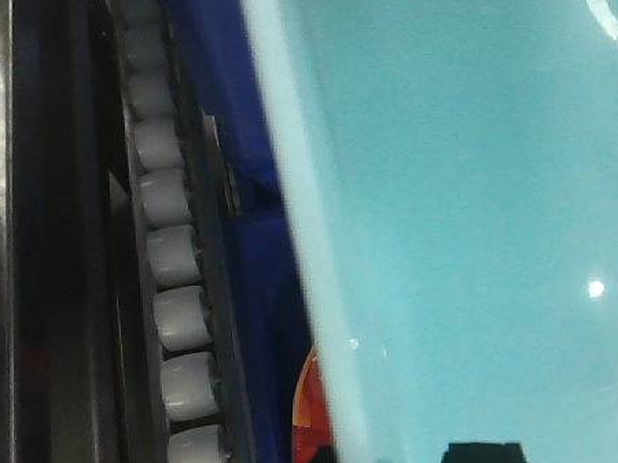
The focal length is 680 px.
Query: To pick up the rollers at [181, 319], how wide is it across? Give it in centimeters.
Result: 2.5cm
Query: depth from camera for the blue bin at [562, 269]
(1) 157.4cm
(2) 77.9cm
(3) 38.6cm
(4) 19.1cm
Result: 4
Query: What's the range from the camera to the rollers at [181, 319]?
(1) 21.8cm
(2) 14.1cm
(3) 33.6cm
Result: 3
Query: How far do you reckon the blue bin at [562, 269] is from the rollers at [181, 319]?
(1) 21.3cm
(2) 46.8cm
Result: 1
